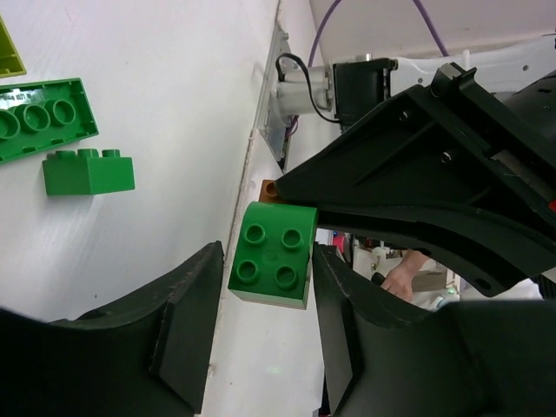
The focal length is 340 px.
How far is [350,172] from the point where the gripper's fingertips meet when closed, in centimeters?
5.7

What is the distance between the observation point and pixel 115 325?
61 mm

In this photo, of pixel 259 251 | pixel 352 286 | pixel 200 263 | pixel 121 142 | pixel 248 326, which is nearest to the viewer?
pixel 352 286

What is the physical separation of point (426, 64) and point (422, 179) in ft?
1.081

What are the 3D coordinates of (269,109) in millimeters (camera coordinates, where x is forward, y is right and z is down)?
(480, -16, -139)

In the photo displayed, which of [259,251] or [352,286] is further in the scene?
[259,251]

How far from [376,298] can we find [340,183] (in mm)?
86

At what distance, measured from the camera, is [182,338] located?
91 millimetres

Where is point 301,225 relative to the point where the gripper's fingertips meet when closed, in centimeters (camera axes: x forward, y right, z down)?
(0.2, 1.6, -1.1)

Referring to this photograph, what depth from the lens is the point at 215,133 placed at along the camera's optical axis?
1.155ft

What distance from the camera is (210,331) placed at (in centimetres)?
12.7

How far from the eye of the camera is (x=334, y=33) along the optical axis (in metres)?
0.755

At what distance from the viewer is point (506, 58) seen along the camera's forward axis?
40.1 centimetres

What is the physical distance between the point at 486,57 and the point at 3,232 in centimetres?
49.3

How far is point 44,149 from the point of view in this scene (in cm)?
16.7

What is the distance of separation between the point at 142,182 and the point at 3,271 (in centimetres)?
10.6

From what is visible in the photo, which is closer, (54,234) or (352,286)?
(352,286)

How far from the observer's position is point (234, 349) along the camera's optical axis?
1.251 feet

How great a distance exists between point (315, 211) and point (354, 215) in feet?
0.095

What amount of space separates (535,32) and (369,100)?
0.516 meters

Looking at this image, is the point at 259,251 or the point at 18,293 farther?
the point at 18,293

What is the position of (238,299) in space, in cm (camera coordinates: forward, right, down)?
(39.1, -4.9, 10.4)

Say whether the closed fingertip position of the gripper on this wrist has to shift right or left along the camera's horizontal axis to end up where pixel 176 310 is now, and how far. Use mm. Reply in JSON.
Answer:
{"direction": "left", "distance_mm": 20}

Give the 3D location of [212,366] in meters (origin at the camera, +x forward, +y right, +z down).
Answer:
(0.335, -0.068, 0.156)

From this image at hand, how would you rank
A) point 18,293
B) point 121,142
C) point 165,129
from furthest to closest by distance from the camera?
1. point 165,129
2. point 121,142
3. point 18,293

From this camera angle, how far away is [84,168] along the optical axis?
0.563 feet

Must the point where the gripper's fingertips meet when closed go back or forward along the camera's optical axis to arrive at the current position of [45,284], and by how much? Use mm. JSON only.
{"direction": "forward", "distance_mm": 31}
